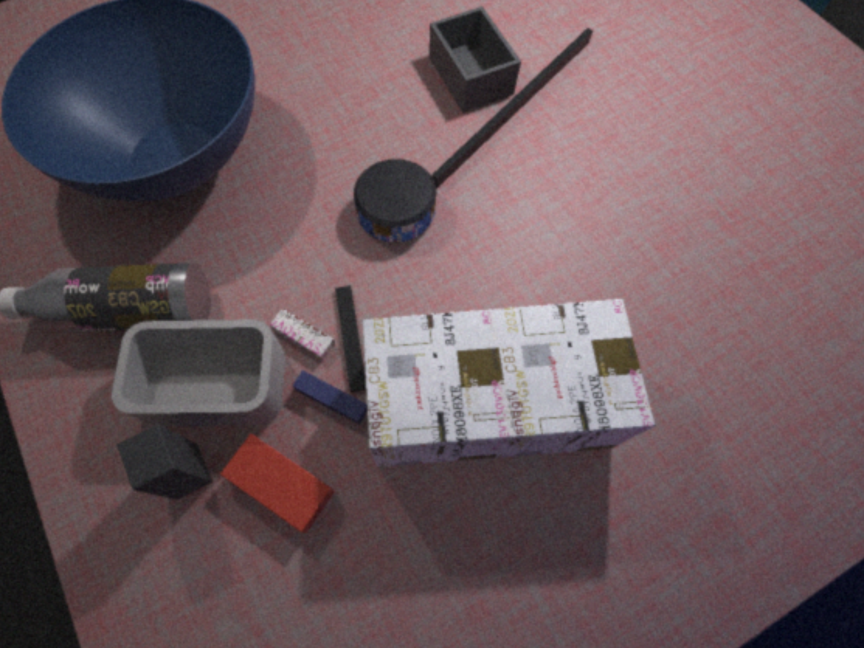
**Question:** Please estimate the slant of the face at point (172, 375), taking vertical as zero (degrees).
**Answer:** 90 deg

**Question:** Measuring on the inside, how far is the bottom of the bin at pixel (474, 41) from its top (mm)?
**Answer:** 38 mm

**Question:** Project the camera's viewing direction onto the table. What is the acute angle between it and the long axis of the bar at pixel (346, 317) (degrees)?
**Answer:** 16 deg

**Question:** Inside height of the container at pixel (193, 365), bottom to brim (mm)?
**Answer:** 41 mm

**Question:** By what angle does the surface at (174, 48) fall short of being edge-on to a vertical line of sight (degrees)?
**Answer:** 34 deg

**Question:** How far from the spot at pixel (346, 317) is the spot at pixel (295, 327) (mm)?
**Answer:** 51 mm

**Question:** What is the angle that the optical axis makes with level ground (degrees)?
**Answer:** 65 deg

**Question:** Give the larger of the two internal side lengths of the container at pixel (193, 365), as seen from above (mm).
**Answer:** 119 mm

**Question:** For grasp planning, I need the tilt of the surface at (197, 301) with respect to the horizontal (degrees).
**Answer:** 90 deg

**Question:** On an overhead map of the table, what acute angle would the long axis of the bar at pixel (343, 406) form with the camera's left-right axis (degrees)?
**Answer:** 27 deg

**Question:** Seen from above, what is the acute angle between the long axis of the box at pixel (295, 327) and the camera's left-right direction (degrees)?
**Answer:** 32 deg

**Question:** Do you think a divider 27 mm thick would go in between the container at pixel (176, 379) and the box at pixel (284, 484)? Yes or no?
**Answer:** No

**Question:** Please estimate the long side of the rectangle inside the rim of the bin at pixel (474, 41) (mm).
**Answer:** 88 mm

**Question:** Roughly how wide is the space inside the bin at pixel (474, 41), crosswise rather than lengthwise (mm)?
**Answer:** 57 mm

